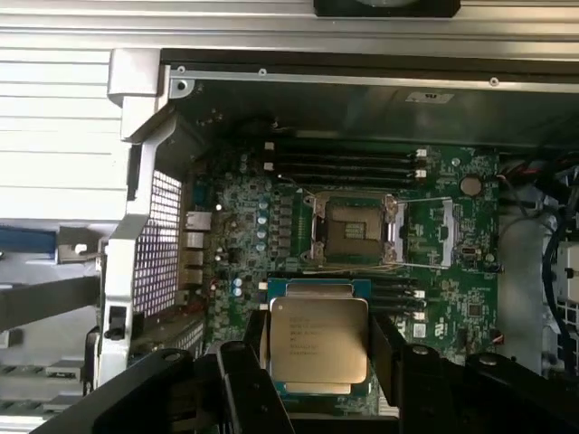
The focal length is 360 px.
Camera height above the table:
37.4 cm
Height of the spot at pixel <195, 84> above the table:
16.5 cm
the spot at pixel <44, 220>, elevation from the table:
0.0 cm
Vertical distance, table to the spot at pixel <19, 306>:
10.7 cm
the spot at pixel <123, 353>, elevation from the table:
16.3 cm
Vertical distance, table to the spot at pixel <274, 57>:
17.0 cm
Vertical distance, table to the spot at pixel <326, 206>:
1.8 cm
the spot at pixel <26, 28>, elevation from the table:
0.0 cm
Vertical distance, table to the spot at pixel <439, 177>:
1.5 cm
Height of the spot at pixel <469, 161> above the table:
1.6 cm
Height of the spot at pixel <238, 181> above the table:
1.6 cm
